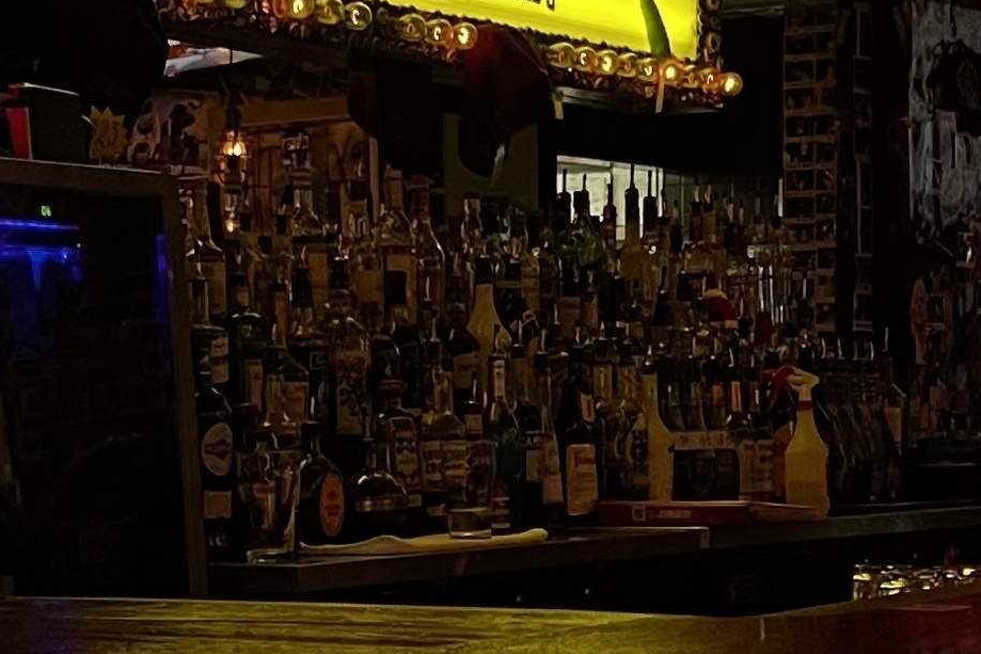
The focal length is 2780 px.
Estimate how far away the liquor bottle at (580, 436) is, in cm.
637.1
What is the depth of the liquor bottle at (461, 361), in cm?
622.7
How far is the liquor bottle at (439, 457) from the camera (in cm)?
591.8
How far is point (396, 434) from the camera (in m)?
5.844
